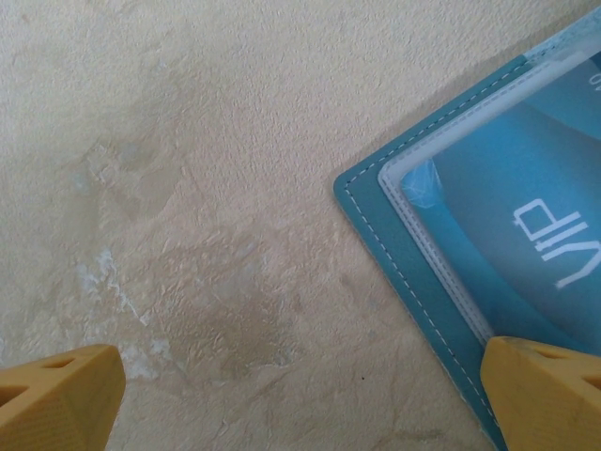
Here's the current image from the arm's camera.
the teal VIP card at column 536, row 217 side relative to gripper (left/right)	Right
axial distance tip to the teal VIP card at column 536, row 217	13 mm
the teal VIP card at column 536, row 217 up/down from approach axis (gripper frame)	Up by 34 mm
